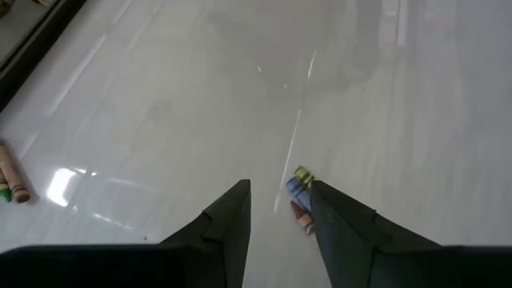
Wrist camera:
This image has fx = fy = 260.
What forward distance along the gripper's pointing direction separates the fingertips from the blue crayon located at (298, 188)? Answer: roughly 5.6 cm
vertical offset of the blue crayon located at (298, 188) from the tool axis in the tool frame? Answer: down by 2.9 cm
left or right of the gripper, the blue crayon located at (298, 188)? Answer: right
